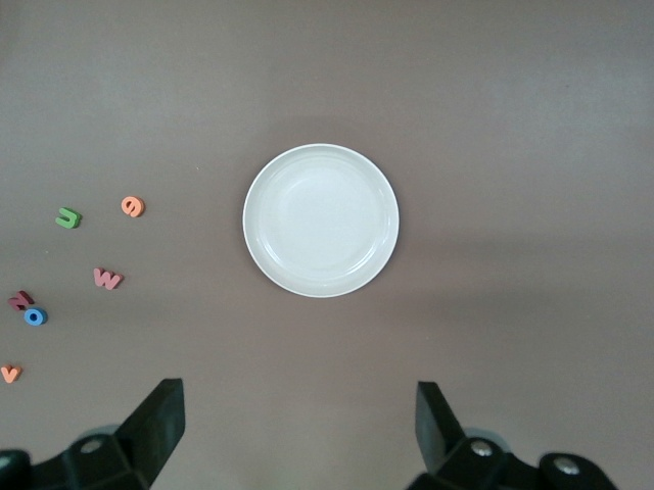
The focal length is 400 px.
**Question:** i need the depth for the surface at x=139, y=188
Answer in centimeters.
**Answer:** Estimated at 51.8 cm.

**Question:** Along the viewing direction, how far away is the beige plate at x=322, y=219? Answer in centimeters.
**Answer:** Around 52.3 cm.

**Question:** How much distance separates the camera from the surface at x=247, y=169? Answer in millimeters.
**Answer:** 513 mm from the camera.

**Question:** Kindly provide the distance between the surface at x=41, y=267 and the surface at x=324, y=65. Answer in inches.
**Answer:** About 18.5 in.

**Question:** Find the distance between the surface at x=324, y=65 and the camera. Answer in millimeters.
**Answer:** Roughly 486 mm.

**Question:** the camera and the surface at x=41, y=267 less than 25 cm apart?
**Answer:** no

